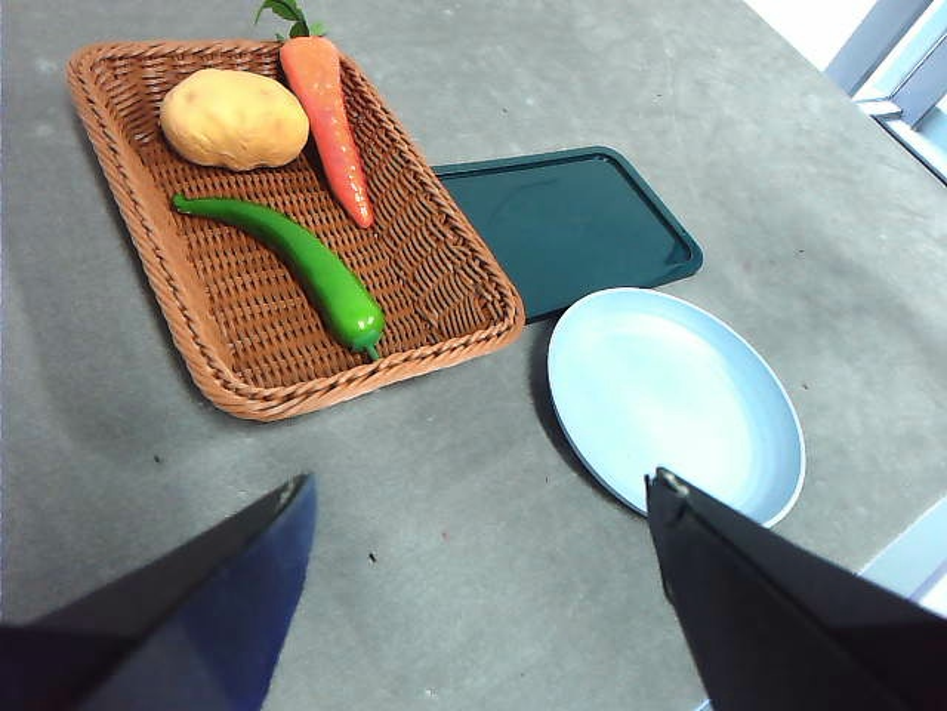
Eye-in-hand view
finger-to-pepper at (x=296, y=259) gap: 31.3 centimetres
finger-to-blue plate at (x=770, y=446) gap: 40.4 centimetres
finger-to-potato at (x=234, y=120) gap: 37.5 centimetres
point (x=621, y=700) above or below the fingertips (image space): below
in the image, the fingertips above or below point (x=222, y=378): below
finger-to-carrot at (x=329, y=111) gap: 39.8 centimetres
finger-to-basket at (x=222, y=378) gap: 22.4 centimetres
